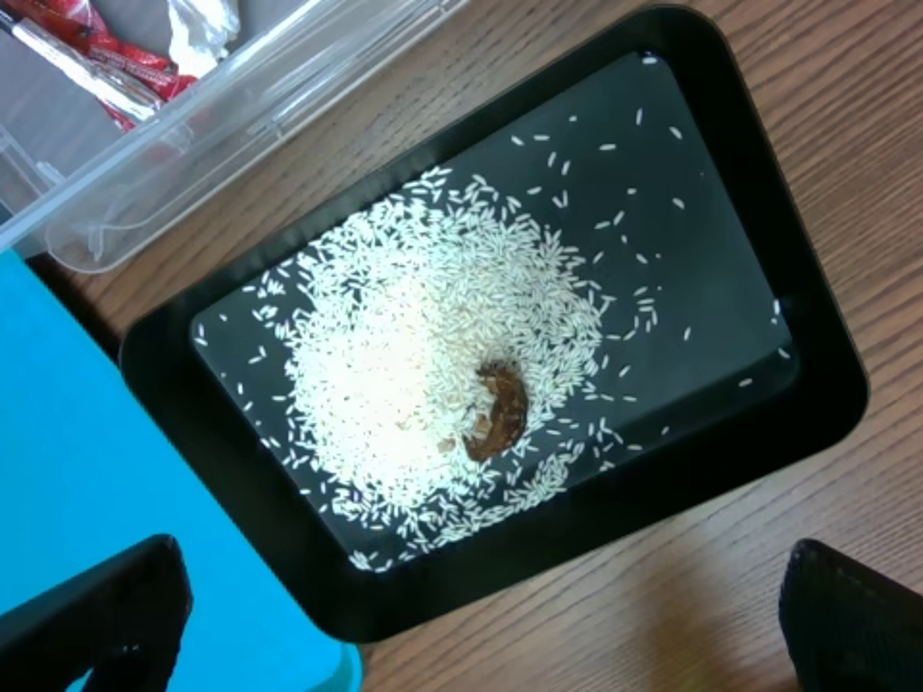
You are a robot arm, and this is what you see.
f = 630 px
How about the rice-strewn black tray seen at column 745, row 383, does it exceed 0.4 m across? No
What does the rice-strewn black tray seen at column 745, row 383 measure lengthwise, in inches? 10.8
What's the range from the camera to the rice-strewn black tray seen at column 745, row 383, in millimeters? 291
